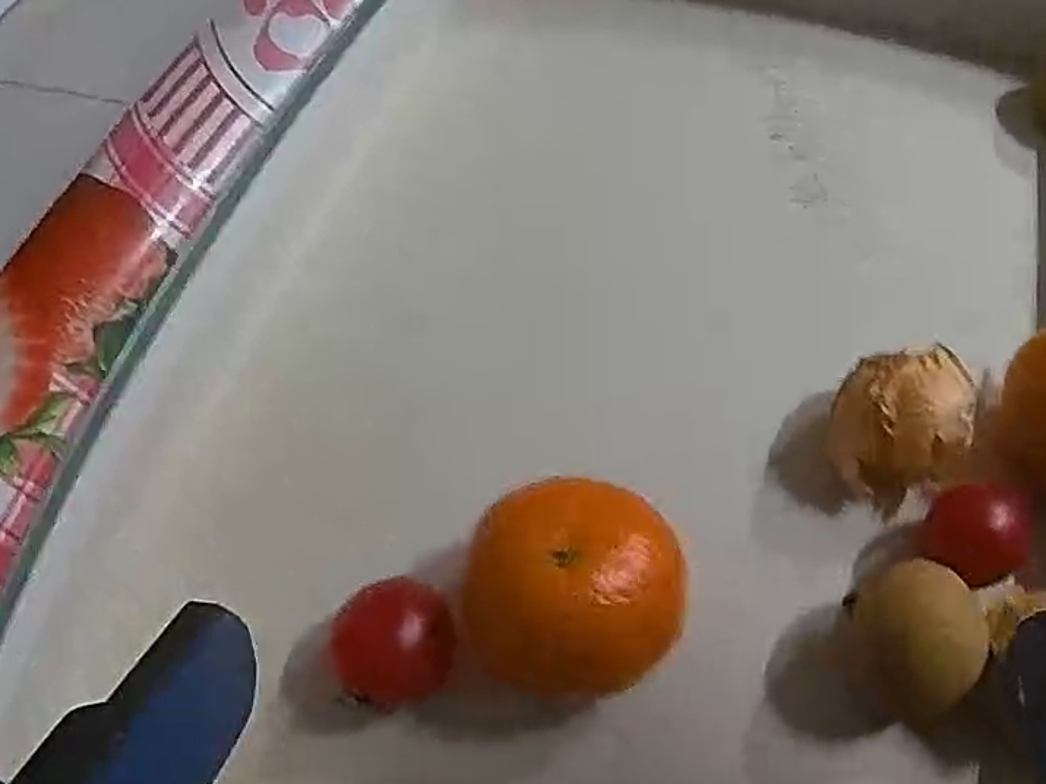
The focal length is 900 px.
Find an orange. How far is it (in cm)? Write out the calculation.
Pixel: (578, 577)
Edges: (463, 588), (685, 588)
Apparent span = 685 − 463 = 222 px
True span ≈ 3.8 cm
Distance = focal length × true span ÷ apparent span = 900 × 3.8 ÷ 222 = 15.4 cm
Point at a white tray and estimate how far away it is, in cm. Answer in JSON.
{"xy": [634, 167], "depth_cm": 23.2}
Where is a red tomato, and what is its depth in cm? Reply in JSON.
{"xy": [391, 635], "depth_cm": 15.0}
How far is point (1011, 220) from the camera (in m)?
0.219
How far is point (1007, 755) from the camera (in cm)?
15.2
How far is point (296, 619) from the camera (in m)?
0.171
